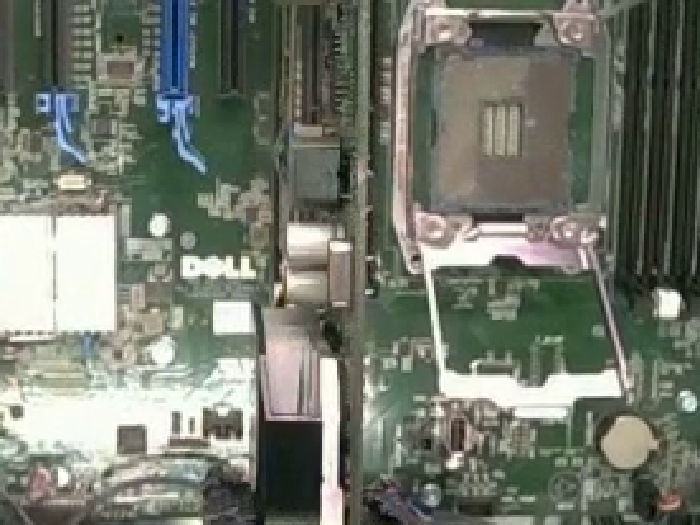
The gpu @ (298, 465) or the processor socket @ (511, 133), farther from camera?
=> the processor socket
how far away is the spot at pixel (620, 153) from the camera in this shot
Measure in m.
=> 0.367 metres
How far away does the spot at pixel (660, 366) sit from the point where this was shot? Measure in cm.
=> 38.2 centimetres
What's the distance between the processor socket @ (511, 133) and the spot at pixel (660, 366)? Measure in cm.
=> 10.4 centimetres
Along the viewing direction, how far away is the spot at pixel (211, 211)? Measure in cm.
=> 35.1 centimetres
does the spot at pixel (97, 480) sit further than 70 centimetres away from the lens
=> no
